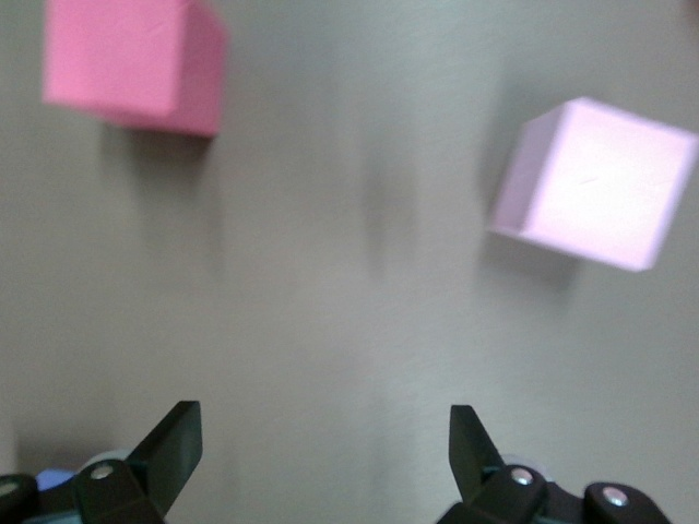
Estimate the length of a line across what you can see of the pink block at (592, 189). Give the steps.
Physical size ≈ 6.7 cm
Edge pixels: (571, 253), (620, 110)
Size in pixels = √((620 − 571)² + (253 − 110)²) = 151 px
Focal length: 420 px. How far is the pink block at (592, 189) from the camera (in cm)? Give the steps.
Distance from the camera = focal length × physical size ÷ size in pixels = 420 × 6.7 ÷ 151 = 18.6 cm
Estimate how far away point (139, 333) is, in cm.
26.7
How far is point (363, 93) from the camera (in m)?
0.245
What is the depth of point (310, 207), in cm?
25.4
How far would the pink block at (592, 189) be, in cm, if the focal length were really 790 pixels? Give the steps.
Distance from the camera = focal length × physical size ÷ size in pixels = 790 × 6.7 ÷ 151 = 35.1 cm
